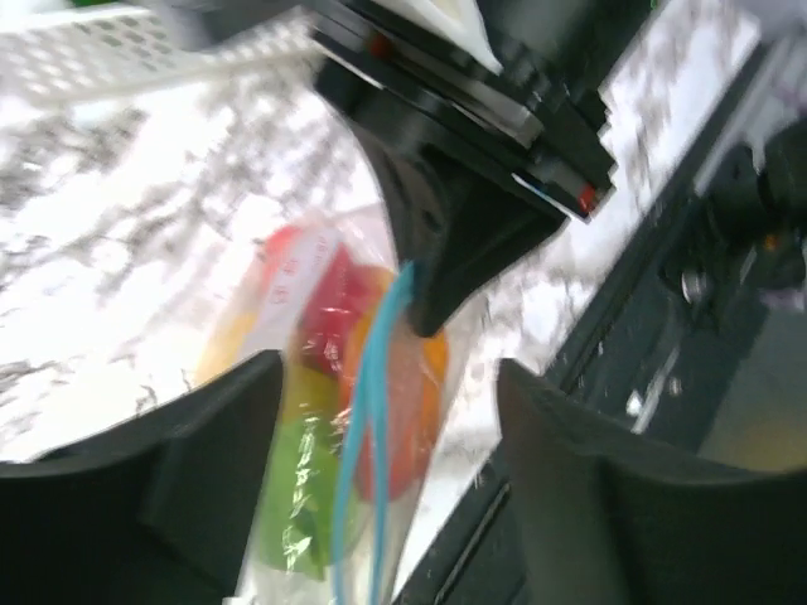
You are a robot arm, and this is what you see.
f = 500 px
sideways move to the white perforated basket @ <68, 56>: 222 mm to the left.
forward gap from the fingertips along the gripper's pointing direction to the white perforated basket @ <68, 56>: 261 mm.
